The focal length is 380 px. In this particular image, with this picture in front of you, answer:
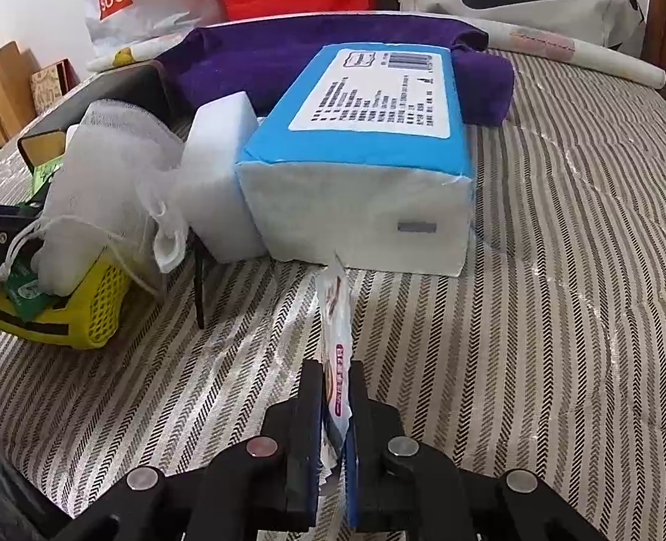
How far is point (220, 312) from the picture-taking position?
0.167m

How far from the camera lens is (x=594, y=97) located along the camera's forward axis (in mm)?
296

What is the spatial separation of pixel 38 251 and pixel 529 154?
0.954 ft

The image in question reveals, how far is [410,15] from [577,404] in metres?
0.430

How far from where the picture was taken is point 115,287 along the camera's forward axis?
0.492ft

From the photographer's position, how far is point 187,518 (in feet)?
0.207

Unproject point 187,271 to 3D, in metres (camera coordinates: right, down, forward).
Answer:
(-0.074, 0.001, 0.185)

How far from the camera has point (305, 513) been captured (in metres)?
0.065

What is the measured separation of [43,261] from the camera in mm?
137

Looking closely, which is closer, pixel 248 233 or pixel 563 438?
pixel 563 438

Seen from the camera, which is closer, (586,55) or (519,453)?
(519,453)

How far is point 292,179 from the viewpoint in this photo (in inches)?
5.47

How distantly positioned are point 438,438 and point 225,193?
0.123 meters

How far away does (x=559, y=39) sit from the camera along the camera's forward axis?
340 millimetres

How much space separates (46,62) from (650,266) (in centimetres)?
123.0

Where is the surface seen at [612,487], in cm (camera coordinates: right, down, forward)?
(10.4, 8.0, 9.6)

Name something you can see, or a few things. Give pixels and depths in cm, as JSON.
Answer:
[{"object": "blue tissue pack", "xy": [361, 150], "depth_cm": 13.1}, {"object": "fruit-print sachet", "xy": [338, 349], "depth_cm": 11.9}]

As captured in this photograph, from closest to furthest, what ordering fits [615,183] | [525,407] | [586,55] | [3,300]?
[525,407]
[3,300]
[615,183]
[586,55]
